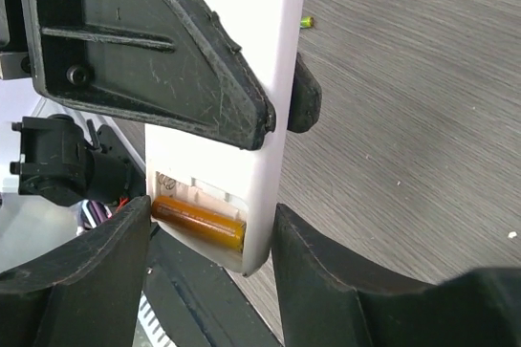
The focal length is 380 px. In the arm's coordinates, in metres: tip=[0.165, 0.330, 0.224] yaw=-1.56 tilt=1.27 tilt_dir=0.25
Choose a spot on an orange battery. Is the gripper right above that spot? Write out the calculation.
Orange battery: pixel (222, 230)
Spot straight below the gripper: (209, 208)
Gap right in the picture: about 0.018 m
Gap up in the picture: about -0.012 m
Picture right, in the arm's axes = (cos(yaw), sin(yaw)) = (cos(-1.56), sin(-1.56)) = (0.011, -1.000)
Picture up, in the arm's axes = (-sin(yaw), cos(yaw)) = (1.000, 0.011)
Move = gap right * picture right + gap up * picture up = 0.018 * (0.011, -1.000) + (-0.012) * (1.000, 0.011) = (-0.012, -0.018) m
New position = tip + move = (0.165, 0.330) + (-0.012, -0.018) = (0.153, 0.312) m
Distance to move = sqrt((-0.012)^2 + (-0.018)^2) = 0.022 m
Lined up (within 0.02 m)? 0.022 >= 0.02, so no
